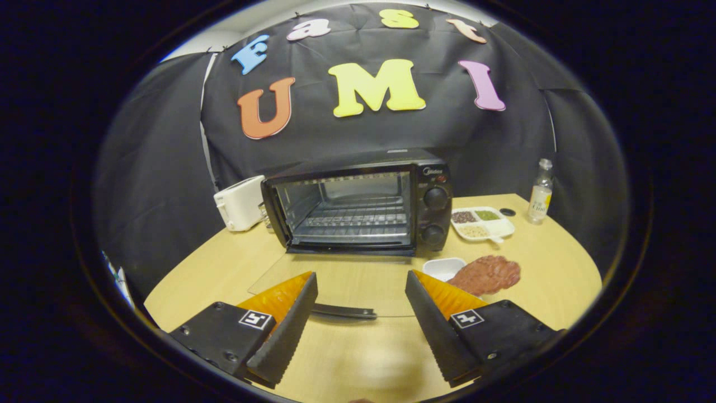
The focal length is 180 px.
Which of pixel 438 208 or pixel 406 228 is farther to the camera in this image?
pixel 406 228

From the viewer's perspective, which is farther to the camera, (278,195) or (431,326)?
(278,195)

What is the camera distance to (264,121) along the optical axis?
596mm

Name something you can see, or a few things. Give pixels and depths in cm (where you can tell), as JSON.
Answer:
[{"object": "toaster oven", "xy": [358, 201], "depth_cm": 50.7}, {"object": "wooden table", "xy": [559, 263]}, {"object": "glass bottle", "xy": [540, 192]}, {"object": "dark handle", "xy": [342, 311], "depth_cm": 18.1}, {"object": "small white dish", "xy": [443, 267], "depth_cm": 23.9}, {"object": "small dark cap", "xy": [507, 212], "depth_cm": 38.4}]

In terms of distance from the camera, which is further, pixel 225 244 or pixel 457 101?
pixel 457 101

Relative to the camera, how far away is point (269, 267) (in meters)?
0.329

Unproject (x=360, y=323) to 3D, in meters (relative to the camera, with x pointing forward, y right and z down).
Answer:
(0.201, -0.004, 0.193)

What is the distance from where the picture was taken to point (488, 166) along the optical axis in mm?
572

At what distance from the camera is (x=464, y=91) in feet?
1.523

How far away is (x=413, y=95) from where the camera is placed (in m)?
0.517

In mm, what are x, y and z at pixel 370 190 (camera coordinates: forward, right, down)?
(509, 21, -47)

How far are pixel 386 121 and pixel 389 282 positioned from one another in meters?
0.569

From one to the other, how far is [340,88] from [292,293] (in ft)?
2.346

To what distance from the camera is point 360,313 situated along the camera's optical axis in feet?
0.572

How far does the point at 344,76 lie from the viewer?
513mm

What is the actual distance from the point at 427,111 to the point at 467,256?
553 millimetres

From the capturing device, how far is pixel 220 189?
0.747 m

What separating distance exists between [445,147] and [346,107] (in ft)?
1.297
